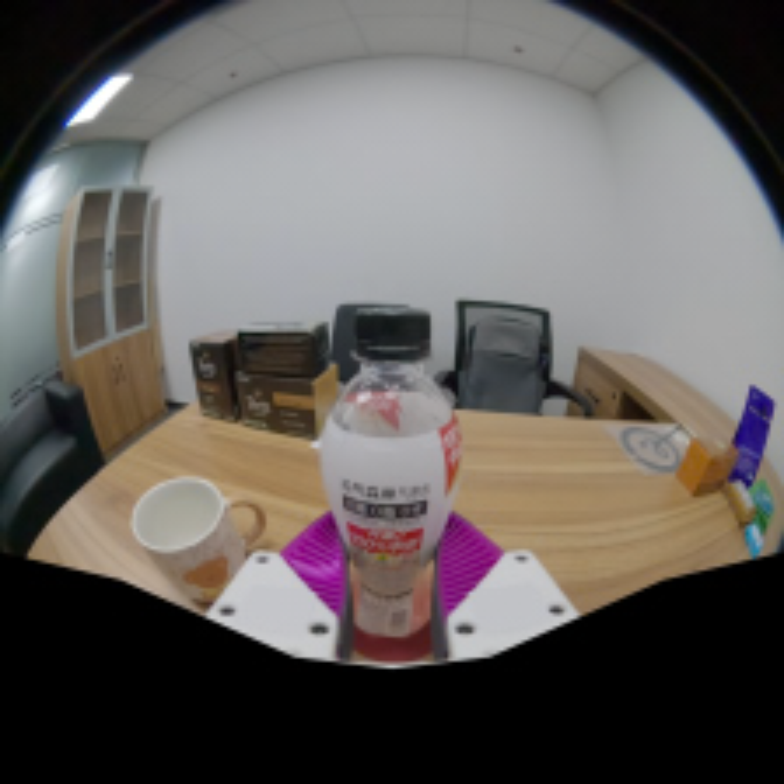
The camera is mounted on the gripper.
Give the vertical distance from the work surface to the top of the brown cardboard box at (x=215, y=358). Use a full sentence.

The top of the brown cardboard box at (x=215, y=358) is 14.5 centimeters above the work surface.

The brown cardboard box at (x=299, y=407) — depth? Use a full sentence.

From the viewpoint of this photo, the brown cardboard box at (x=299, y=407) is 44.3 centimeters away.

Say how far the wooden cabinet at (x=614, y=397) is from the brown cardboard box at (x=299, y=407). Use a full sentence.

In the real scene, the wooden cabinet at (x=614, y=397) and the brown cardboard box at (x=299, y=407) are separated by 102.2 centimeters, point to point.

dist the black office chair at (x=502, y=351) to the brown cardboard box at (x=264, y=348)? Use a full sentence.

Taking depth into account, the black office chair at (x=502, y=351) and the brown cardboard box at (x=264, y=348) are 90.7 centimeters apart.

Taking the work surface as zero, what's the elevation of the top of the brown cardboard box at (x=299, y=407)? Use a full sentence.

The top of the brown cardboard box at (x=299, y=407) is 9.2 centimeters above the work surface.

